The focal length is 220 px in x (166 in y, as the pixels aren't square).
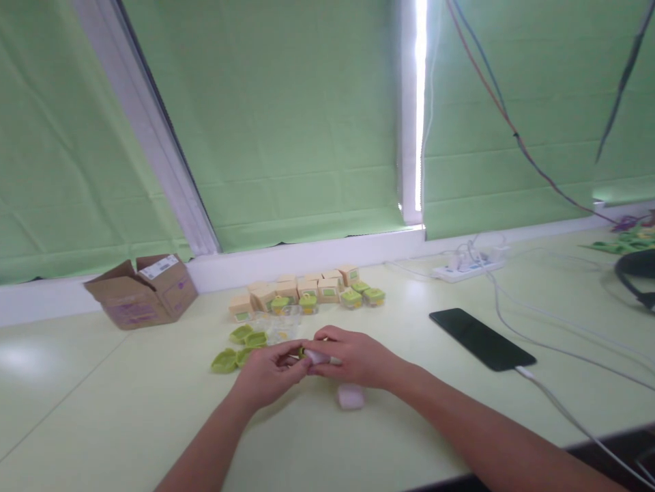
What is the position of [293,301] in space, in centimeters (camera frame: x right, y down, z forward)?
(-9.2, 19.8, 58.6)

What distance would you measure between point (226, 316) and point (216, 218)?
0.442 metres

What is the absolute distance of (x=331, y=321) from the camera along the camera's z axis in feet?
1.688

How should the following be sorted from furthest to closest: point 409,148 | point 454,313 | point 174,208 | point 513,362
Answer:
point 409,148, point 174,208, point 454,313, point 513,362

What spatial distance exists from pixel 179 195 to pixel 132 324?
1.658ft

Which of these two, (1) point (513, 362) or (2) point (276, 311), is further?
(2) point (276, 311)

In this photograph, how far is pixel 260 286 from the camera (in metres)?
0.631

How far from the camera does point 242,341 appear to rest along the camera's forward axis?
443mm

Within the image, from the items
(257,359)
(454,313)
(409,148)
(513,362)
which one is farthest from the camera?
(409,148)

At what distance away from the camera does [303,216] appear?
0.814m

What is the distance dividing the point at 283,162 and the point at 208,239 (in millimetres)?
428

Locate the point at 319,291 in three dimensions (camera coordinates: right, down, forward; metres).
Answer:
(-0.021, 0.156, 0.574)

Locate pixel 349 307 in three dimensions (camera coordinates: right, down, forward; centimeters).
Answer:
(5.4, 20.1, 54.6)

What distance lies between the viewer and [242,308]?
1.797ft

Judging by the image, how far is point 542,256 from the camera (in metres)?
0.694

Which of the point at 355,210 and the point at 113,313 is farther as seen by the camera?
the point at 355,210

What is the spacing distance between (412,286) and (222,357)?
1.695 feet

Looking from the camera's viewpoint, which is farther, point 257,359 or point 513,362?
point 513,362

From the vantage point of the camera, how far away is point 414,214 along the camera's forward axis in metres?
0.860

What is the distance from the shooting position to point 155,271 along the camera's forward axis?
56.6cm

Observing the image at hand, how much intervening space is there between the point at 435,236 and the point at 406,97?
58.9 cm

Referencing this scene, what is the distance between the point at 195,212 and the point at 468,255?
2.798 ft

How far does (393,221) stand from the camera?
2.843 feet
